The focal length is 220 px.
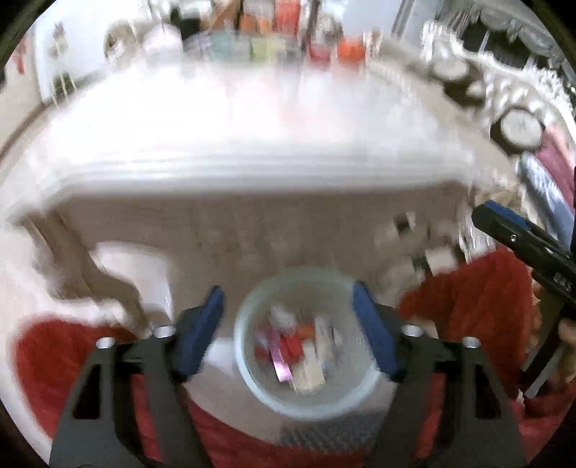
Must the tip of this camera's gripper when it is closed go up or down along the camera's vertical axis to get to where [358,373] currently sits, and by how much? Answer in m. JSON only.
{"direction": "down", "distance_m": 0.213}

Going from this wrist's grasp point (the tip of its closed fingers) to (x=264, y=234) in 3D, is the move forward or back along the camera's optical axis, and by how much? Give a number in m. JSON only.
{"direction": "forward", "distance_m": 0.127}

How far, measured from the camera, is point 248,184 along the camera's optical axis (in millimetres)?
147

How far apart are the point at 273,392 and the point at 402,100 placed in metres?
0.580

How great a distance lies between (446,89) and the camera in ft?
2.986

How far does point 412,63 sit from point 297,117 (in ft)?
5.476

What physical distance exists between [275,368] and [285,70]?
53.7 centimetres

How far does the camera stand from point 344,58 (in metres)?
0.495

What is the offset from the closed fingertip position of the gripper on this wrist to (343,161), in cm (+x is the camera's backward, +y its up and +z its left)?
(-3.1, 9.1, -4.3)

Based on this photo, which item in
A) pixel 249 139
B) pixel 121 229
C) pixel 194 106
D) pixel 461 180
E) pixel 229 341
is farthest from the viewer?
pixel 229 341

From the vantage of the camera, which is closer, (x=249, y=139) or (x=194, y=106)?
(x=249, y=139)

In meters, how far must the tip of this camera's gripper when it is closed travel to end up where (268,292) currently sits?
0.237

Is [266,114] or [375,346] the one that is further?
[266,114]

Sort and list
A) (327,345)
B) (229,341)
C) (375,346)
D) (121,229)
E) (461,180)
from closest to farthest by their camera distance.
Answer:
(375,346)
(121,229)
(461,180)
(327,345)
(229,341)

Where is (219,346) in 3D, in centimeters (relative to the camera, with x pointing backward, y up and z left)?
(-48.2, -28.0, 17.1)

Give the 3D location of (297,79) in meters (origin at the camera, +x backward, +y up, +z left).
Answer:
(-0.269, 0.228, -0.014)

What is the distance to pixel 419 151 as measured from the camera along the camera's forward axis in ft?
0.665

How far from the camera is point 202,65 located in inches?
10.75

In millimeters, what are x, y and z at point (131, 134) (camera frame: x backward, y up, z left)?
(-132, 80, 126)

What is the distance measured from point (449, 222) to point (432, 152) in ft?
0.744

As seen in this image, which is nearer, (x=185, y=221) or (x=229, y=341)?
(x=185, y=221)

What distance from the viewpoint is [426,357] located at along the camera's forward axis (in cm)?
6.3

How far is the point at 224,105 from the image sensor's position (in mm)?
175

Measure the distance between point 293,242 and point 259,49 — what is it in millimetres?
373

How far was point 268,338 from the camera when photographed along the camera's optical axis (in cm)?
40.2

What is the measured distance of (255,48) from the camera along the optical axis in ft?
1.020

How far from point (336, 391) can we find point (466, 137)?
3.096ft
